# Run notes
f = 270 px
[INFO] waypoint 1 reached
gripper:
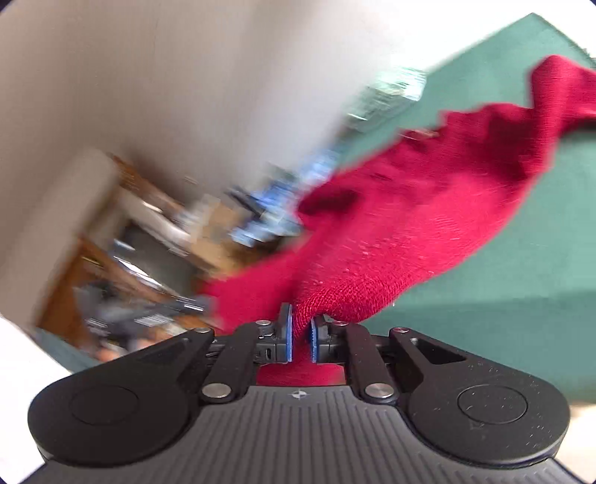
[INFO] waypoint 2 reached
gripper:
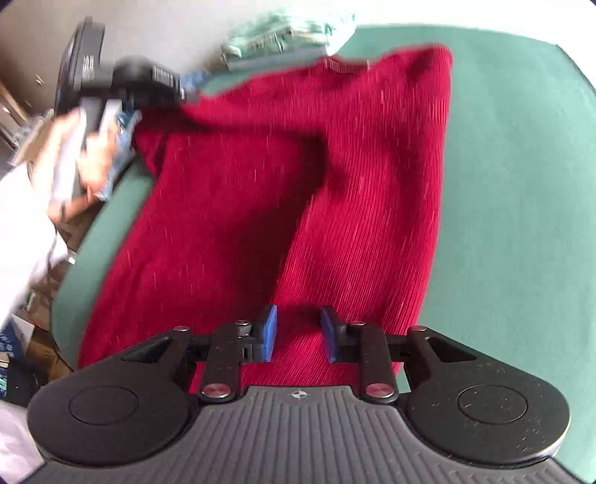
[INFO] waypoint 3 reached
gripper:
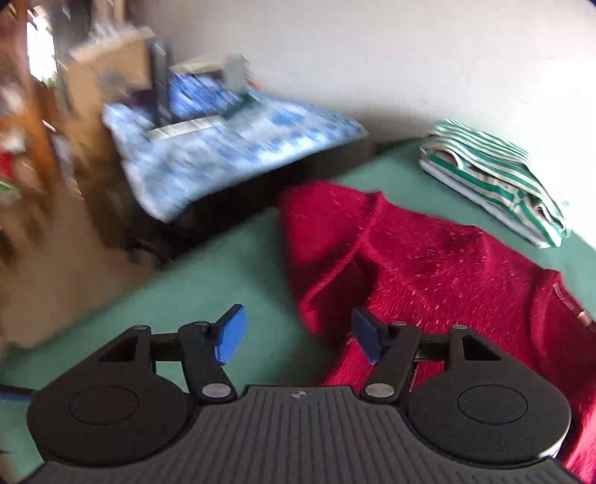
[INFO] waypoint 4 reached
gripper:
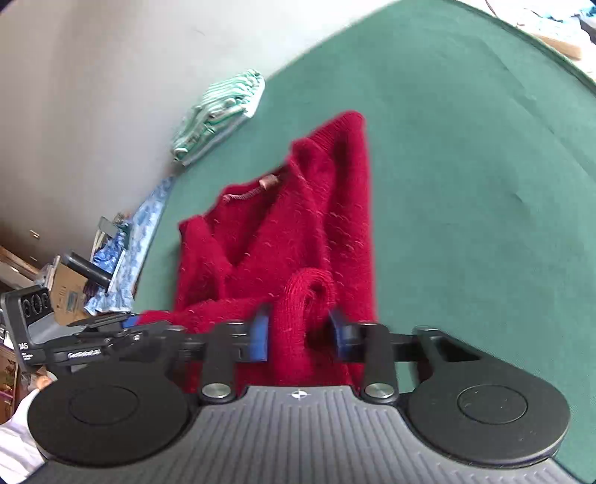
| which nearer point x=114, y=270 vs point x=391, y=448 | point x=391, y=448 |
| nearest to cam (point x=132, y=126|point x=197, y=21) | point x=197, y=21 |
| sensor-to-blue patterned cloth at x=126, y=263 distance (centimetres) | 69.1 |
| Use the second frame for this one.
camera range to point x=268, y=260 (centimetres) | 23.0 |
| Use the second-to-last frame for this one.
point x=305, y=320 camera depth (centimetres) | 20.5 |
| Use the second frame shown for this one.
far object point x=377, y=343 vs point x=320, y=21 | point x=320, y=21 |
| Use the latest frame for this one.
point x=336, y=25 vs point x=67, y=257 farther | point x=67, y=257 |
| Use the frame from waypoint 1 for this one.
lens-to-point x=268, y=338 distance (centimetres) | 9.5 |
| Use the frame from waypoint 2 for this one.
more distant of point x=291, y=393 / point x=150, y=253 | point x=150, y=253 |
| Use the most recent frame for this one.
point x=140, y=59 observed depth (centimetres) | 48.9 |
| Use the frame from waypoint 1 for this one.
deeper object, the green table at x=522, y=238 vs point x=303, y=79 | point x=303, y=79 |
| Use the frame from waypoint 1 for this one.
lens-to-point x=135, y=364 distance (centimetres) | 6.2 |
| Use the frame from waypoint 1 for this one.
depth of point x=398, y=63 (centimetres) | 63.2 |
